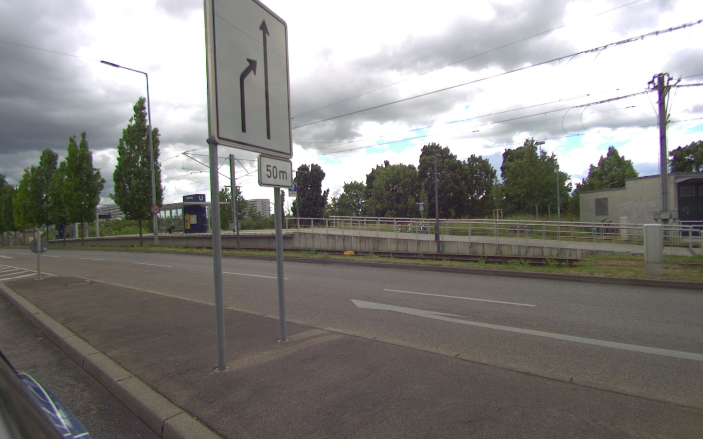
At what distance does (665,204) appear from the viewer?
23.5m

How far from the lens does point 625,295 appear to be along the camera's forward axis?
23.1 ft

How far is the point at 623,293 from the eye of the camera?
7.33 metres

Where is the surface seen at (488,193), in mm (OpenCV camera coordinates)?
(16844, -3143, 45793)

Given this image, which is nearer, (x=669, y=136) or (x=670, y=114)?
(x=670, y=114)

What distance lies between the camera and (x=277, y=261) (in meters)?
14.8

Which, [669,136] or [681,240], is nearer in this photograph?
[681,240]

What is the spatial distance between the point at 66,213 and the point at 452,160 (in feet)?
134

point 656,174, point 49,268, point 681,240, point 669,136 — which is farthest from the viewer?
point 656,174

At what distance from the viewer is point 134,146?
25389mm

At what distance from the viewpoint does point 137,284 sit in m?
9.63

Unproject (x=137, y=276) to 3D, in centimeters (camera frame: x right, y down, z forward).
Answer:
(-657, 170, 1122)

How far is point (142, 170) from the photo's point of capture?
25335 millimetres

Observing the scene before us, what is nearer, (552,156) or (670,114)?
(670,114)

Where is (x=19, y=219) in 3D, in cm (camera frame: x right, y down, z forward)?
(-4130, 1, 4514)

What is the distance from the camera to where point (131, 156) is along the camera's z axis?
25.3 meters

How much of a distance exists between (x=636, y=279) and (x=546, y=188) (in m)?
23.3

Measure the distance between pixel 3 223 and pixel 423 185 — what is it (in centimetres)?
5467

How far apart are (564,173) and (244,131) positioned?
101ft

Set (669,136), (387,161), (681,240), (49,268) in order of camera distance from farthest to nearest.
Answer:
1. (387,161)
2. (669,136)
3. (49,268)
4. (681,240)

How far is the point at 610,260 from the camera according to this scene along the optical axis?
12.6m

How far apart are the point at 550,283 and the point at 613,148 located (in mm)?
42131

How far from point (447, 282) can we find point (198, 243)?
2682 centimetres
